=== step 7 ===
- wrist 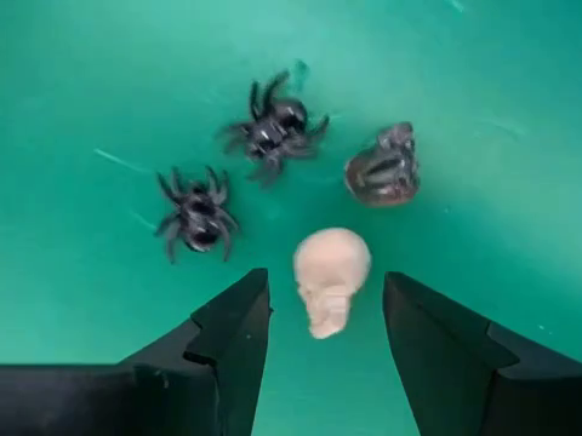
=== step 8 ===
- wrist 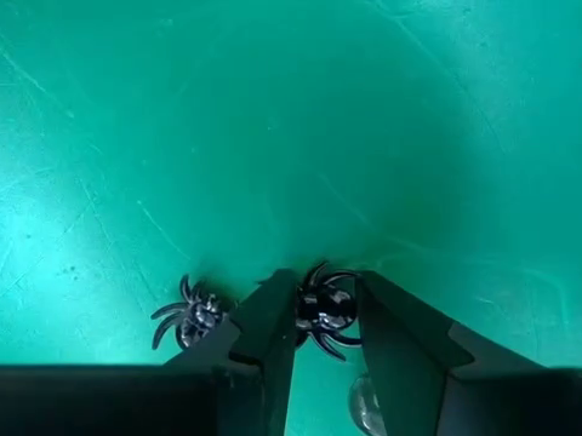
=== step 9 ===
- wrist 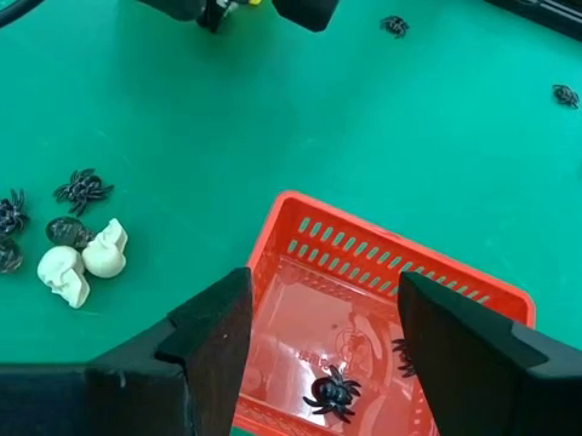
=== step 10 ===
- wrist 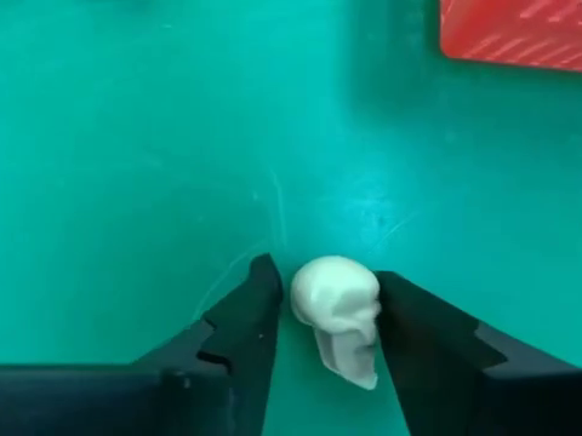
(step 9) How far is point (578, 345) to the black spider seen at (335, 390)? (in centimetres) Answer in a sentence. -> The estimated distance from the black spider seen at (335, 390) to point (578, 345) is 18.8 centimeters.
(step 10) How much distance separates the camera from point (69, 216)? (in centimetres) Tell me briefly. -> Along the camera's viewing axis, point (69, 216) is 9.6 centimeters out.
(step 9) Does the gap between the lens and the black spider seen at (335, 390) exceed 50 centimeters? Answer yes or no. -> No.
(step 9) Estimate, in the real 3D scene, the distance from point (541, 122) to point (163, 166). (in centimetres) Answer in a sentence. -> In the real scene, point (541, 122) and point (163, 166) are separated by 35.3 centimeters, point to point.
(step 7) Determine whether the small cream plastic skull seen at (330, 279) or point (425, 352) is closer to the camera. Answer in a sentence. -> Looking at the small cream plastic skull seen at (330, 279) and point (425, 352), the camera sits closer to point (425, 352).
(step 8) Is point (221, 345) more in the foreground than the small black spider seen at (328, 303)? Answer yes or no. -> Yes.
